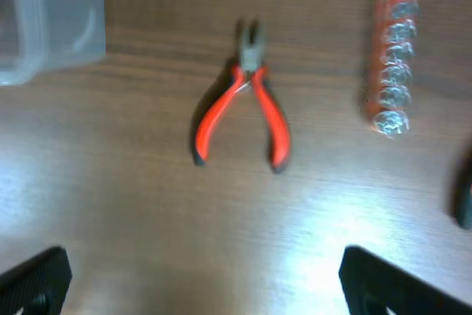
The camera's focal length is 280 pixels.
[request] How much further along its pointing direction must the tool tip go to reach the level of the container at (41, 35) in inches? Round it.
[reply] 3 inches
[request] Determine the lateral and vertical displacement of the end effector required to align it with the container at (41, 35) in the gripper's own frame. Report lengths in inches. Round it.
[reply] Left by 3 inches, up by 3 inches
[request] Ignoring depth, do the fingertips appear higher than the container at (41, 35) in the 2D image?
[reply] No
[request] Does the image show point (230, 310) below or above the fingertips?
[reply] Below
